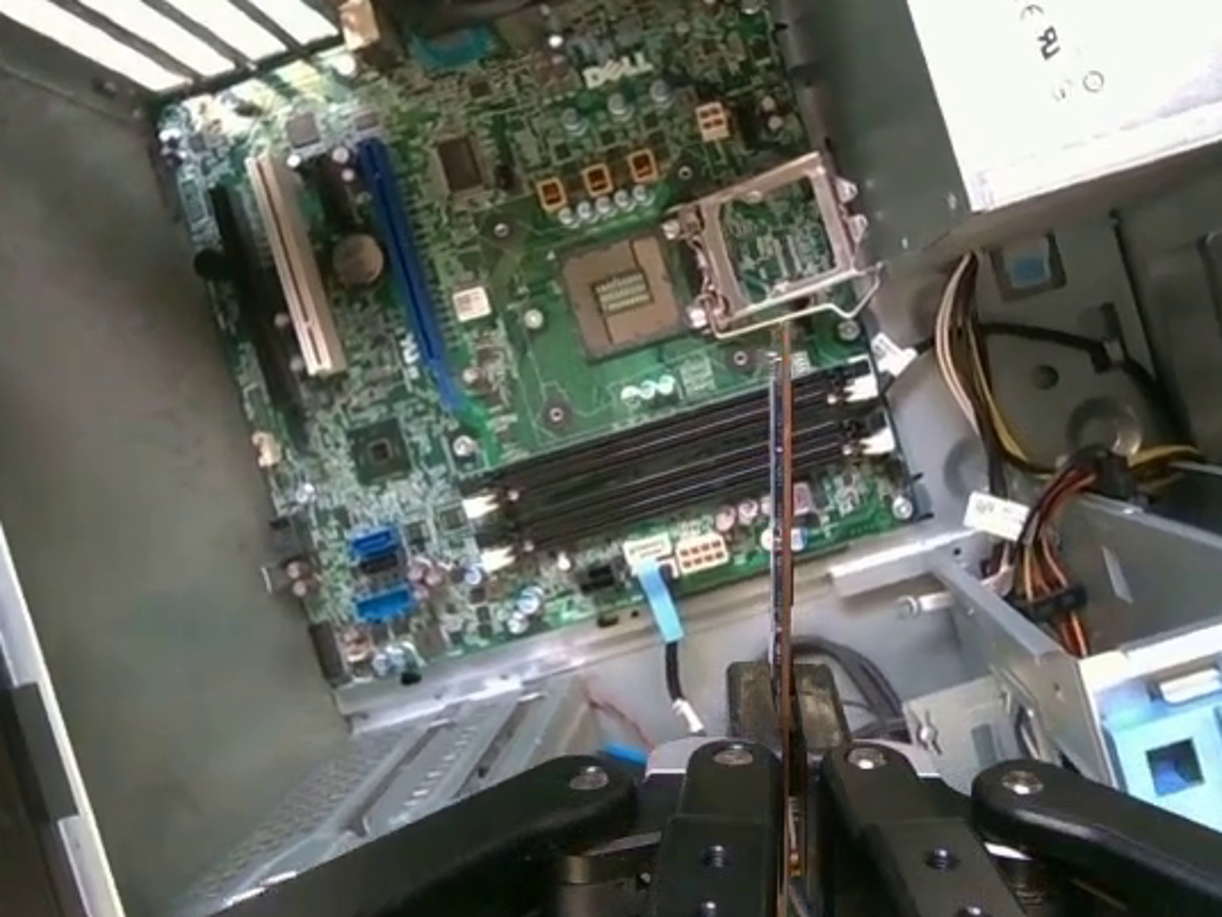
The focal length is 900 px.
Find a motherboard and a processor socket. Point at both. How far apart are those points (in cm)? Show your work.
Motherboard: at (511, 199), depth ≈ 35.1 cm
Processor socket: at (625, 277), depth ≈ 34.9 cm
Difference in the image plane ≈ 5.4 cm
Depth difference = 35.1 - 34.9 = 0.2 cm
Distance = √(difference in the image plane² + depth difference²) = √(5.4² + 0.2²) = 5.4 cm
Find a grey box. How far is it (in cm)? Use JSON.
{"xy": [1058, 17], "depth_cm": 20.6}
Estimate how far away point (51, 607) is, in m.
0.242
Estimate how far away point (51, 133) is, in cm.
30.0
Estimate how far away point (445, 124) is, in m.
0.351
